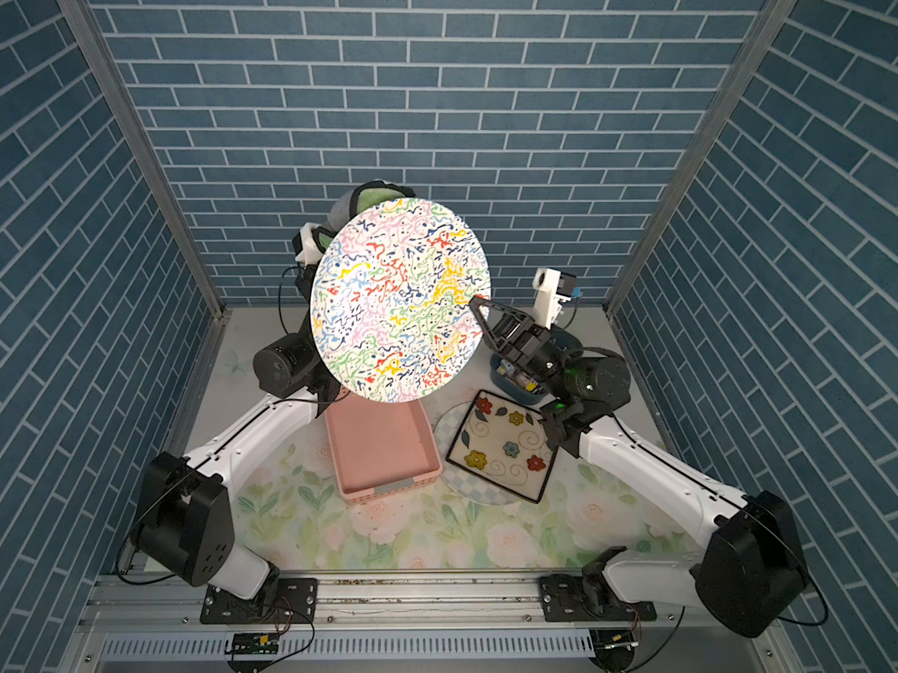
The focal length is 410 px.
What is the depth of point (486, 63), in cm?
78.6
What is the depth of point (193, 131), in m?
0.881
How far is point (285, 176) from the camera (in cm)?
95.1
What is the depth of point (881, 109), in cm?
57.3
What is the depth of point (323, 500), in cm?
87.0
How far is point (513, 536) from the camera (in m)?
0.831
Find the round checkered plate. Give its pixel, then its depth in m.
(478, 488), 0.885 m
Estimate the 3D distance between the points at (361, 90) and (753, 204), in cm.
78.1
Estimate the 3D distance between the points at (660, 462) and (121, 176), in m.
1.062
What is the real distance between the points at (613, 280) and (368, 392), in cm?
99.3
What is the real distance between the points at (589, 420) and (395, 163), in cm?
68.2
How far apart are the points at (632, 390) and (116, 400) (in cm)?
118.6
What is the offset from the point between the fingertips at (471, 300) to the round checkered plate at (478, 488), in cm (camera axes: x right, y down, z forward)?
6.9, 36.9, 31.6
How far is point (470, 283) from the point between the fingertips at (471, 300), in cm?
2.5
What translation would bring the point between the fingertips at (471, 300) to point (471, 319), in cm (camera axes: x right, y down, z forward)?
0.1, 2.5, 0.3
